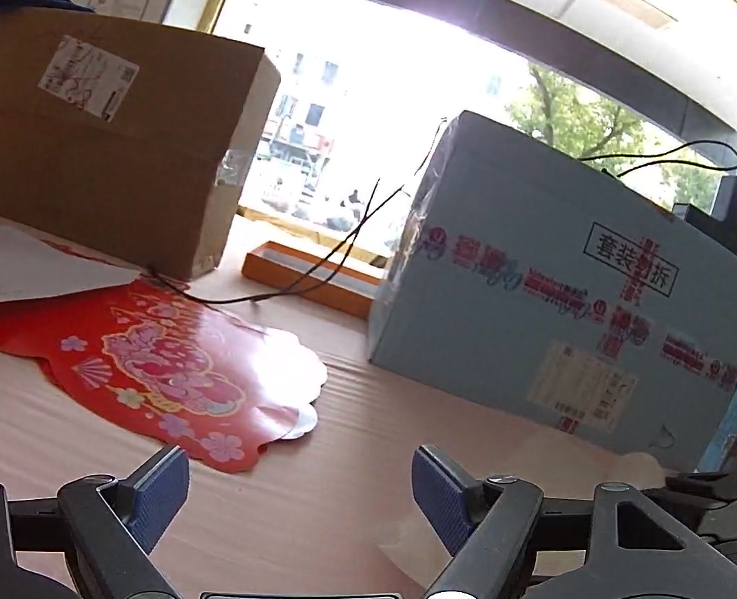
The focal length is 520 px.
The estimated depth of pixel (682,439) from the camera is 21.8in.
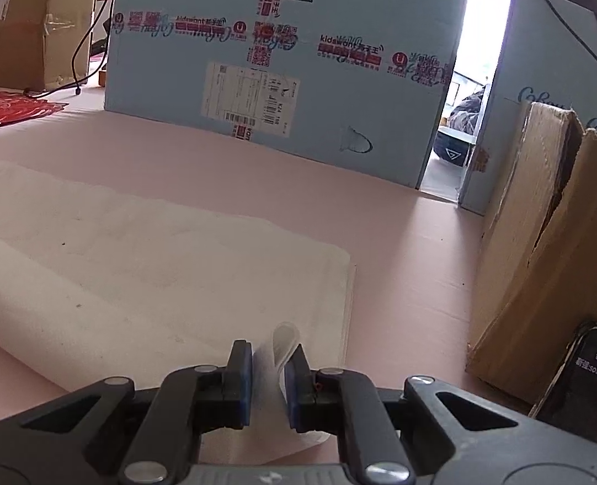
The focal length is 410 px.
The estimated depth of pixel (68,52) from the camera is 26.4in.
